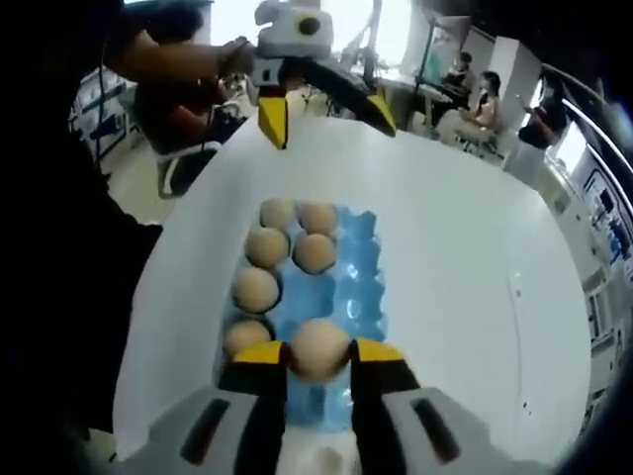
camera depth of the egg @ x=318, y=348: 4.0 inches.
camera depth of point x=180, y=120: 19.7 inches.
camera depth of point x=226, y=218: 10.5 inches.
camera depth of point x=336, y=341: 4.2 inches.
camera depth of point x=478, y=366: 6.5 inches.
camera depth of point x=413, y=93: 49.1 inches.
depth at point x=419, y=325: 7.8 inches.
